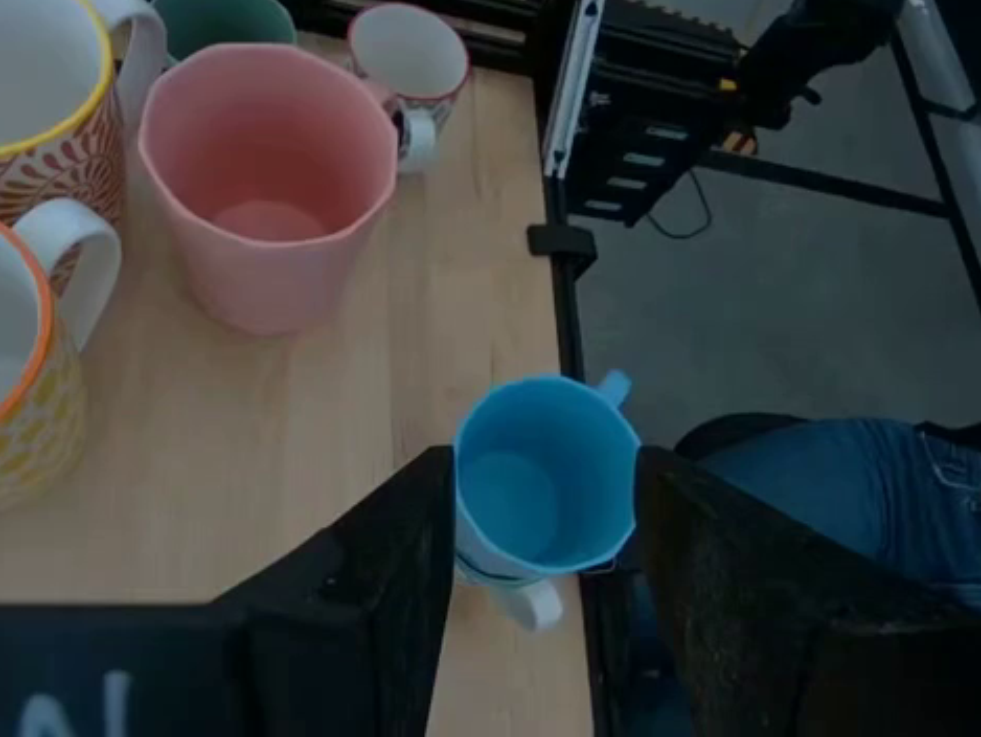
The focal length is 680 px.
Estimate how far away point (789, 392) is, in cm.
168.7
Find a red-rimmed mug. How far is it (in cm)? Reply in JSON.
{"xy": [408, 49], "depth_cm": 39.6}
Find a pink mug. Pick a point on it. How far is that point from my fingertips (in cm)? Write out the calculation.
Where the fingertips would meet: at (556, 484), depth ≈ 11.0 cm
Pink mug: at (268, 130), depth ≈ 28.1 cm
Forward = object depth − fingertip depth = 28.1 − 11.0 = 17.1 cm
Right of the fingertips ≈ -10.4 cm
Down from the fingertips ≈ -11.7 cm
Distance = √(forward² + right² + down²) = √(17.1² + (-10.4)² + (-11.7)²) = 23.2 cm
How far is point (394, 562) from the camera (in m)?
0.068
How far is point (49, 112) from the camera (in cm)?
23.2
